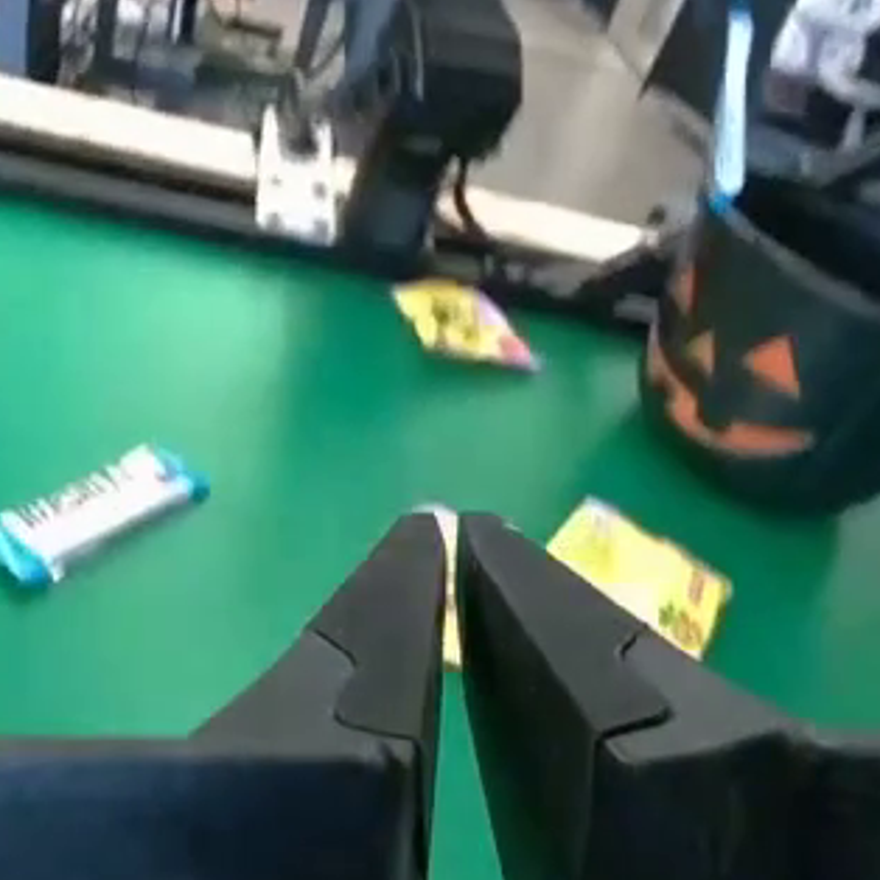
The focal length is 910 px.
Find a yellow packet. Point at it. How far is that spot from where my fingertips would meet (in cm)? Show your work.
Where the fingertips would meet: pixel (457, 558), depth ≈ 11.0 cm
Yellow packet: pixel (452, 312), depth ≈ 54.1 cm
Forward = object depth - fingertip depth = 54.1 - 11.0 = 43.1 cm
Right of the fingertips ≈ 3.7 cm
Down from the fingertips ≈ -7.1 cm
Straight-line distance = sqrt(forward^2 + right^2 + down^2) = sqrt(43.1^2 + 3.7^2 + (-7.1)^2) = 43.8 cm
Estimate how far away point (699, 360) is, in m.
0.46
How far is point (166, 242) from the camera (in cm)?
54.5
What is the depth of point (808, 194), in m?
0.53
